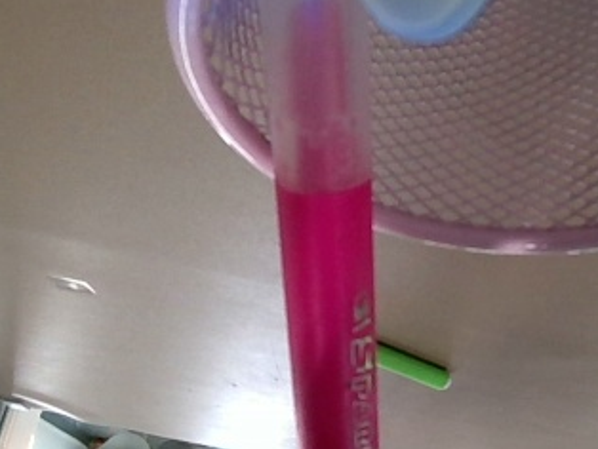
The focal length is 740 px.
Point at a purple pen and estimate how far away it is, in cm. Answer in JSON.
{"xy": [330, 301], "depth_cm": 10.7}
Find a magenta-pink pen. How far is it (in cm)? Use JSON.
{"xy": [330, 341], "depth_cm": 11.1}
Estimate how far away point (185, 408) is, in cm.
89.1
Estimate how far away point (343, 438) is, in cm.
11.9
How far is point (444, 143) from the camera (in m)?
0.149
